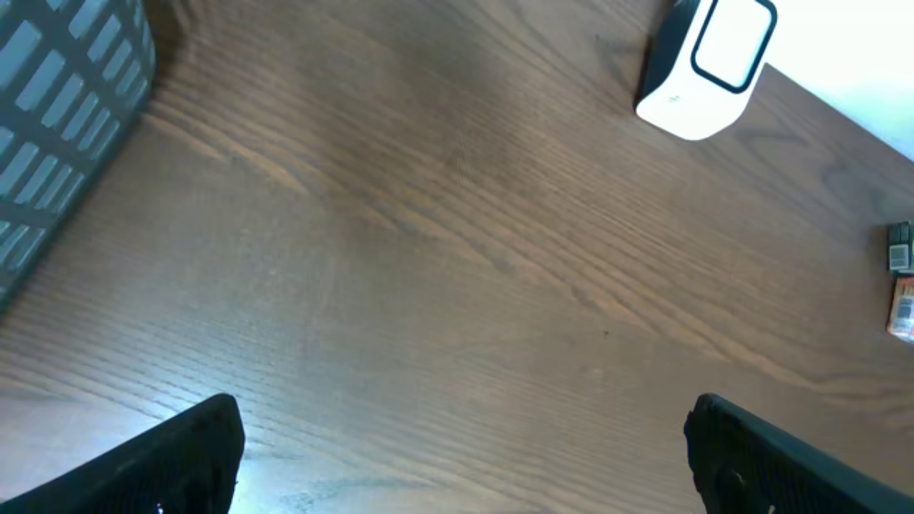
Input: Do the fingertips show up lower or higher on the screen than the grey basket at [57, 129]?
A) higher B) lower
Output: B
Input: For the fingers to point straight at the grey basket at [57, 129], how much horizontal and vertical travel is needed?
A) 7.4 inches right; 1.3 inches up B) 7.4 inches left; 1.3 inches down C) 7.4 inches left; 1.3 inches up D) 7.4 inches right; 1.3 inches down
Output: C
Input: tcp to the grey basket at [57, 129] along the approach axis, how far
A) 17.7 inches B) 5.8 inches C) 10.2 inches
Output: B
